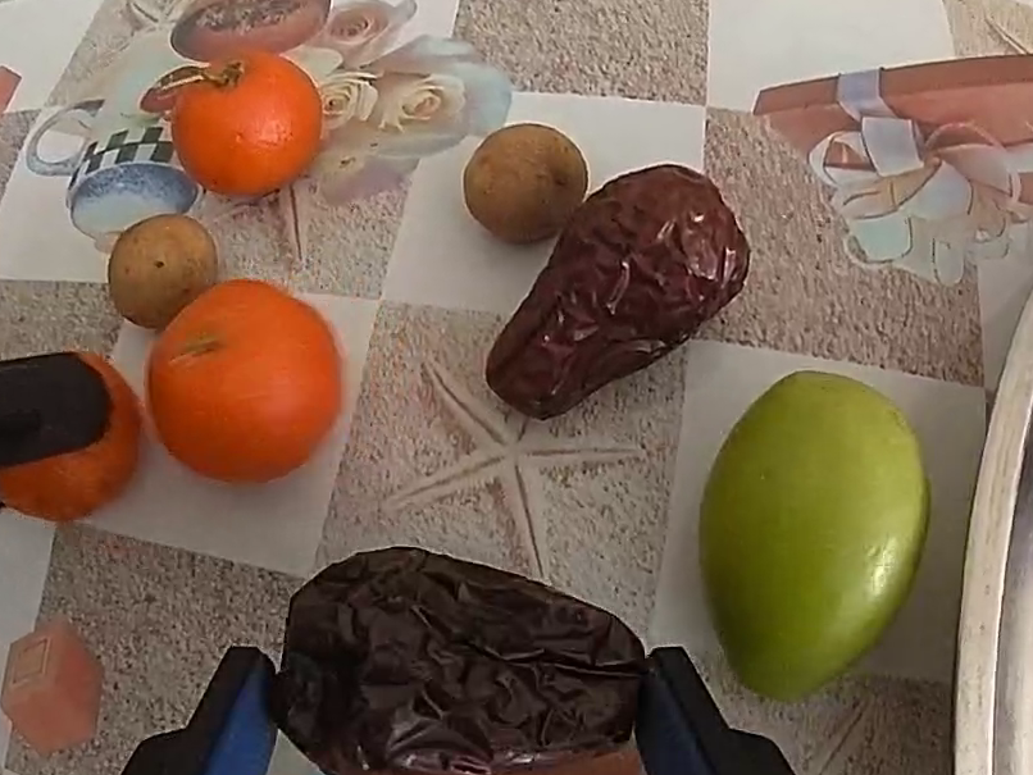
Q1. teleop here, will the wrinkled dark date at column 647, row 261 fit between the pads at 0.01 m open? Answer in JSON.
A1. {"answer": false}

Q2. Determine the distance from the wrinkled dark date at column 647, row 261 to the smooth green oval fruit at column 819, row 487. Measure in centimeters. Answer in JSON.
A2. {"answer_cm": 4.7}

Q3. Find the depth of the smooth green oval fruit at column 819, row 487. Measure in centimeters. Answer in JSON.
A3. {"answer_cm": 10.9}

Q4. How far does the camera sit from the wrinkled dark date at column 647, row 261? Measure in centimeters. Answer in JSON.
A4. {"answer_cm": 12.7}

